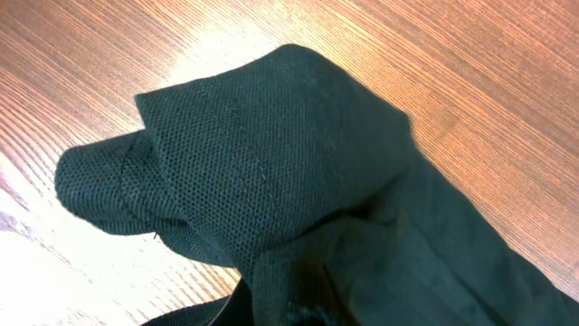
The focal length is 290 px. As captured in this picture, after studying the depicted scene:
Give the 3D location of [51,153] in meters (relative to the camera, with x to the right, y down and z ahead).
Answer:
(-0.206, -0.009, 0.250)

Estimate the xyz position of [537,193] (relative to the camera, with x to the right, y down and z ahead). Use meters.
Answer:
(0.222, 0.027, 0.261)

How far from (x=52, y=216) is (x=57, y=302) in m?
0.073

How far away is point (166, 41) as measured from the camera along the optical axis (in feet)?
0.841

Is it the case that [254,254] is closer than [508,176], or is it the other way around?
[254,254]

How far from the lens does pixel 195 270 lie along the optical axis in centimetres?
24.9

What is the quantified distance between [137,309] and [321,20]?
0.298 meters

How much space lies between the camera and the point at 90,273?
24.8 cm

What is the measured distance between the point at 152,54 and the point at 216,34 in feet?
0.193

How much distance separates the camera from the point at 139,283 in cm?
24.8

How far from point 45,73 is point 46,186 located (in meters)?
0.098

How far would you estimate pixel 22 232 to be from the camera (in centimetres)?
24.8

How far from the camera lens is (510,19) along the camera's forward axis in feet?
0.876

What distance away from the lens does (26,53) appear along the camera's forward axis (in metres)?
0.253

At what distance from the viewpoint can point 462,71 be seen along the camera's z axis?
0.865 ft

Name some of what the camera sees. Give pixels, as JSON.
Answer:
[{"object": "black fabric", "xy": [298, 163]}]

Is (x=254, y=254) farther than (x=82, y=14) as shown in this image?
No
